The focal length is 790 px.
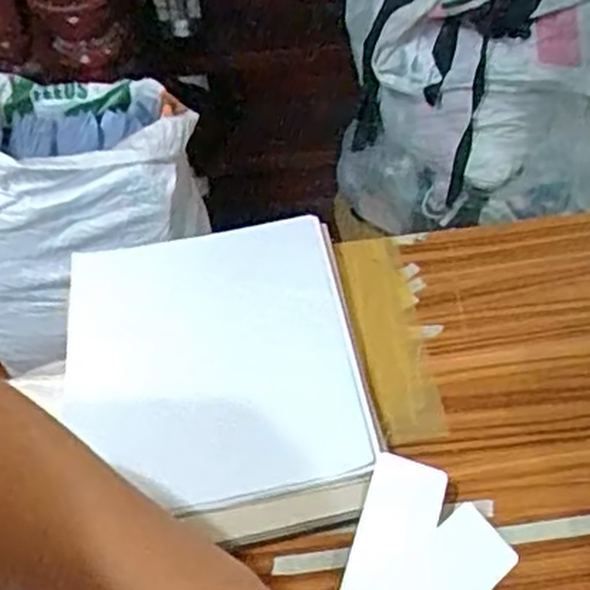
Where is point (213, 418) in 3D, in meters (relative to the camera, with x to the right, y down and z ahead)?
(-0.055, 0.084, 0.542)

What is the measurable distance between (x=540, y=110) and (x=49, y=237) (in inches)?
32.56

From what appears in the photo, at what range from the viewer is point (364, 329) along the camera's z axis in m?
0.606

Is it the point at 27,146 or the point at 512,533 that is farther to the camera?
the point at 27,146

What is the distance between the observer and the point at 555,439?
531 mm

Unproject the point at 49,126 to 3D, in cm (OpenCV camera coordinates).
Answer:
(-44.5, -30.6, 144.0)

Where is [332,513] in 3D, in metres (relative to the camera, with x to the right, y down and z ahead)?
(0.024, 0.136, 0.496)

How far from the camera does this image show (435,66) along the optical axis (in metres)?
1.319

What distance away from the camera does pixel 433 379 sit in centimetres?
57.5

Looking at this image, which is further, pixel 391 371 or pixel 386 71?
pixel 386 71

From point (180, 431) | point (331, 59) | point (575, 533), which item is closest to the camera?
point (575, 533)

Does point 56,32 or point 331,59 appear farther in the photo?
point 331,59

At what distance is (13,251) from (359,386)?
0.916 meters

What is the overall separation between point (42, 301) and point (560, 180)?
0.908m

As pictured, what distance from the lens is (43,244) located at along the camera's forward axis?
4.212 feet

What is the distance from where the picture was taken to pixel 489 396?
1.841 ft

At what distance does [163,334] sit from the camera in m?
0.588

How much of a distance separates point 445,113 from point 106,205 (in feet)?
1.921

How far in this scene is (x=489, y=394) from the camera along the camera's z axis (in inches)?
22.13

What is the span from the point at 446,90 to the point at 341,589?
103.2cm

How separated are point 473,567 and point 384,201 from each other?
3.403 feet

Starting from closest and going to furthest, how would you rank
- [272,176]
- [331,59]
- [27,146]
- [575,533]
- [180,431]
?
[575,533] → [180,431] → [27,146] → [331,59] → [272,176]

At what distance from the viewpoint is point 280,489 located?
0.504m
